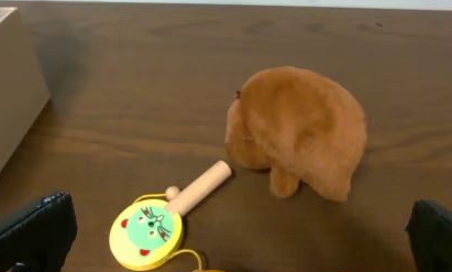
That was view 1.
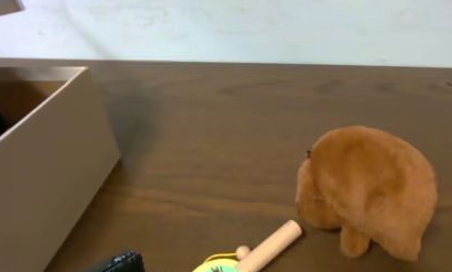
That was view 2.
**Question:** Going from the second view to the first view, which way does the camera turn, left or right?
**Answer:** right

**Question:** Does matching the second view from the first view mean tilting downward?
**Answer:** no

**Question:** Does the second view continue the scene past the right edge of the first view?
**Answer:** no

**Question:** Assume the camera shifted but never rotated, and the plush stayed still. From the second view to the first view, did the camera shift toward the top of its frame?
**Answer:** no

